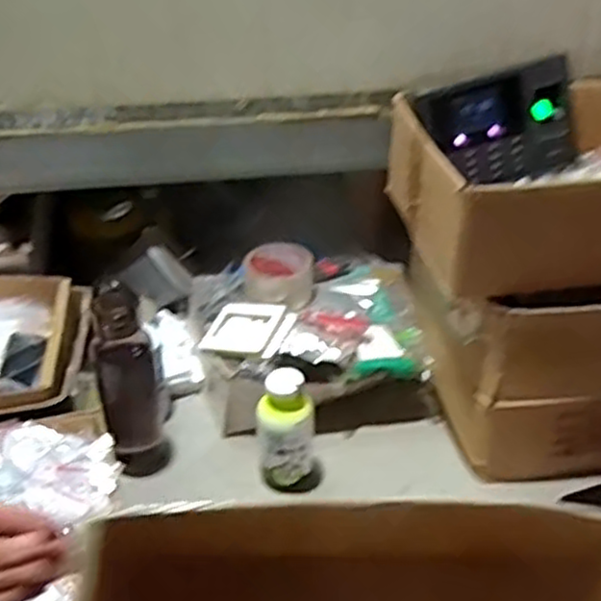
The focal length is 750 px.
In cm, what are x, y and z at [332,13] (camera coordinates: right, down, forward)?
(3.6, -32.4, 83.4)

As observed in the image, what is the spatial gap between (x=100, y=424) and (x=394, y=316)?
38.9 centimetres

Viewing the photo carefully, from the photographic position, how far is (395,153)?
850 millimetres

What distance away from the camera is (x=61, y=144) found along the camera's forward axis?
0.83 m

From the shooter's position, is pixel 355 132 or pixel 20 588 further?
pixel 355 132

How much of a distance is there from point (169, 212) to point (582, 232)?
62.8 cm

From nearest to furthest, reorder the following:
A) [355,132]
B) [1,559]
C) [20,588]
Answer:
[1,559] < [20,588] < [355,132]

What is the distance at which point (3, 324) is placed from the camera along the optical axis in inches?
36.79

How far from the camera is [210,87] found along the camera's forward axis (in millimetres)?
1026

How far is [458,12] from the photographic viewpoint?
85.6cm

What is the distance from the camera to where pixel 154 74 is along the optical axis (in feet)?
3.14

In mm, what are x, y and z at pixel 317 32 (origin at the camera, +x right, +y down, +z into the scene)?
(19, -305, 840)

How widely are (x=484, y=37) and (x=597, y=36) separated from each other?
0.462 feet

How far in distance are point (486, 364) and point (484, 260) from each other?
4.93 inches

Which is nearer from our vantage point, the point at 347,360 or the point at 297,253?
the point at 347,360

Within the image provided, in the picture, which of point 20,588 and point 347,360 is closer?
point 20,588

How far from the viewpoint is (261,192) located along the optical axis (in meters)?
1.13

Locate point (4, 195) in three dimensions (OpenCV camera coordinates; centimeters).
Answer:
(-36.2, -12.8, 89.9)

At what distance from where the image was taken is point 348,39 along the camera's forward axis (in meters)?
0.85

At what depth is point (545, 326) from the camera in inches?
29.29

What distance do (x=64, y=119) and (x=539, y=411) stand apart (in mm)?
607

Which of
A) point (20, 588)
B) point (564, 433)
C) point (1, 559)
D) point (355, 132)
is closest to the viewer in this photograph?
point (1, 559)

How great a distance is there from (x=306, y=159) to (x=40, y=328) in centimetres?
39.3
